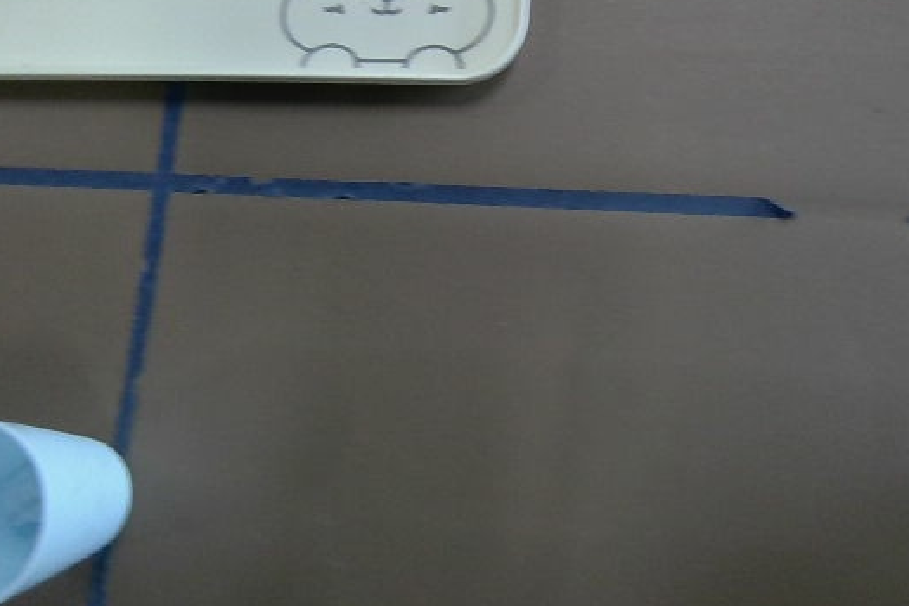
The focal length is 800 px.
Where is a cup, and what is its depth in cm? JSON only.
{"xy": [23, 499], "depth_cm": 38.5}
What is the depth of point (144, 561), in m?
0.386
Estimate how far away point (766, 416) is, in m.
0.376
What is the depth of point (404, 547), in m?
0.378
